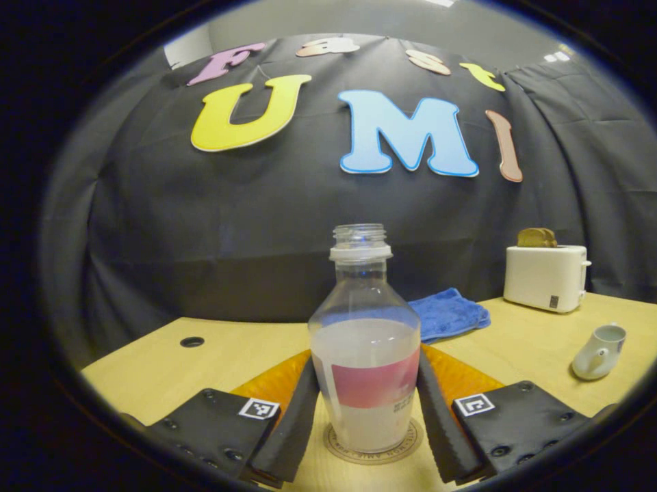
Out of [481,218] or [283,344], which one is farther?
[481,218]

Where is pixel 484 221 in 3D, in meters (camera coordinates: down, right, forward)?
(-0.081, 0.415, 0.477)

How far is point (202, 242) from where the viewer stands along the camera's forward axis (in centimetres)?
47.8

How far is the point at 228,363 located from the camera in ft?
0.995

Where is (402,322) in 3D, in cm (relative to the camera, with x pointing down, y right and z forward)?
(4.2, 3.4, 9.4)

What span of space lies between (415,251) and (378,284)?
1.360ft

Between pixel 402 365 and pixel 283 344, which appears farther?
pixel 283 344

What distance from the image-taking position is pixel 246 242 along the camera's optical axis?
1.570ft

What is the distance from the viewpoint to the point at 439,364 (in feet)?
0.299

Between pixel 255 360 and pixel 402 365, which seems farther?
pixel 255 360

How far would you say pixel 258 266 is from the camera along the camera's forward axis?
482 millimetres

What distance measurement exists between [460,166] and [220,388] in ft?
2.464

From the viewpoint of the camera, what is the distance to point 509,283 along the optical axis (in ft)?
1.396

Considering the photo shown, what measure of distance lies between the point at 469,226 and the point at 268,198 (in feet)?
1.654

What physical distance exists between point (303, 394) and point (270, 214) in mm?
444

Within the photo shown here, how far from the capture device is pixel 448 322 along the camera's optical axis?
1.155 feet

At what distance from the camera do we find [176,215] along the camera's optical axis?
474 mm
